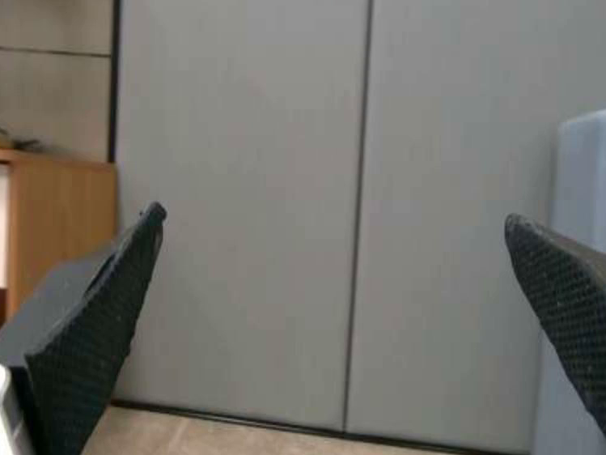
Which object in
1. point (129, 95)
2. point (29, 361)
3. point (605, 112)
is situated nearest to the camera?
point (29, 361)

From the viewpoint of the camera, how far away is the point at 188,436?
32.08 inches

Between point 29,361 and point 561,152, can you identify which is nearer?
point 29,361

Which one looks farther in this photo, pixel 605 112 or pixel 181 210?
pixel 181 210

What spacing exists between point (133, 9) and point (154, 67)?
0.352 feet

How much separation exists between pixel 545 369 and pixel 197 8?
36.03 inches

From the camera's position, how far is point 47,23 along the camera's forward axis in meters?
0.885

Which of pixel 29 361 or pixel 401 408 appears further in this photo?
pixel 401 408

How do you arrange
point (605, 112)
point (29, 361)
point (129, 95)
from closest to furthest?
point (29, 361) < point (605, 112) < point (129, 95)

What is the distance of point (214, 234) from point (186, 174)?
117 millimetres

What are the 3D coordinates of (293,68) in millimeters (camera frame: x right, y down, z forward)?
(-21, -254, 842)

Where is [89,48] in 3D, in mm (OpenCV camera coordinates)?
(-479, -301, 881)

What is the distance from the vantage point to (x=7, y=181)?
591 millimetres

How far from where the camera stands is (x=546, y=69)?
2.589ft

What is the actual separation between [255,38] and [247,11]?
4.5cm

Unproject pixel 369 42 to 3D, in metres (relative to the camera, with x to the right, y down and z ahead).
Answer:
(0.138, -0.290, 0.825)

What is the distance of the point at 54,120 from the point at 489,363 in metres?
1.046

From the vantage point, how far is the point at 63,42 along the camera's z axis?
2.902 ft

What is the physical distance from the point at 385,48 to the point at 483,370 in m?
0.551

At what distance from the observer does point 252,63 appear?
0.850 metres

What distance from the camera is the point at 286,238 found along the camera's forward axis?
0.862 metres

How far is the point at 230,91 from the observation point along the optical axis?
85.8cm

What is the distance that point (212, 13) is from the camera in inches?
33.56
